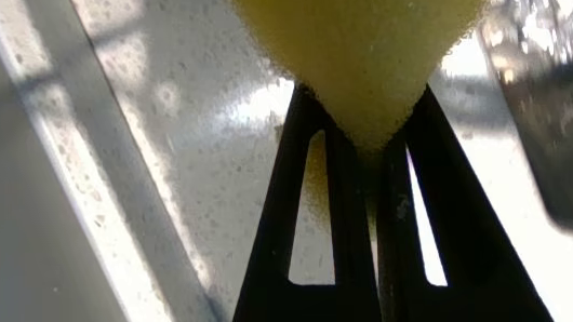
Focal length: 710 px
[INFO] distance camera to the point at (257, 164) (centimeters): 31.2
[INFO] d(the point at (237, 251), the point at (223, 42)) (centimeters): 9.5
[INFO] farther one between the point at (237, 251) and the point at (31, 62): point at (237, 251)
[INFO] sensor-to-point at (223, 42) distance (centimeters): 29.6
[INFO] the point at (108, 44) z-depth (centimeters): 30.1
